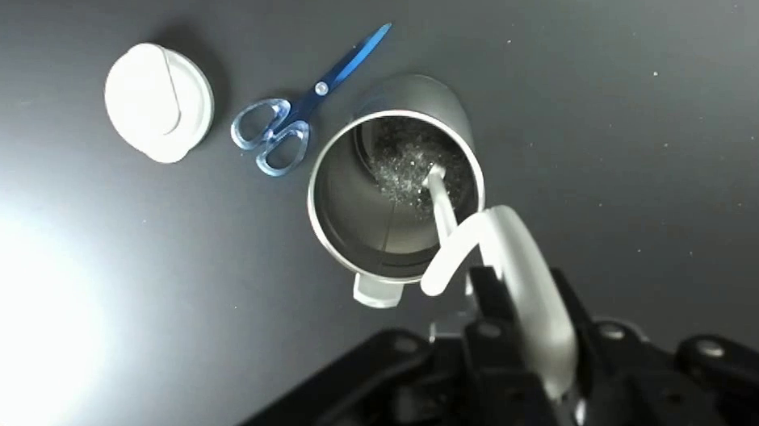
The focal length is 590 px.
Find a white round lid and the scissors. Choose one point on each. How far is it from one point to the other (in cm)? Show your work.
White round lid: pixel (159, 100), depth ≈ 48.4 cm
Scissors: pixel (288, 124), depth ≈ 49.8 cm
Gap in the image plane ≈ 10.4 cm
Depth gap = 49.8 - 48.4 = 1.4 cm
Distance = √(gap in the image plane² + depth gap²) = √(10.4² + 1.4²) = 10.5 cm
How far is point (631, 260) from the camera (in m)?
0.535
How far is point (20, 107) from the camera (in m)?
0.507
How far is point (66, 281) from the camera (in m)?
0.560
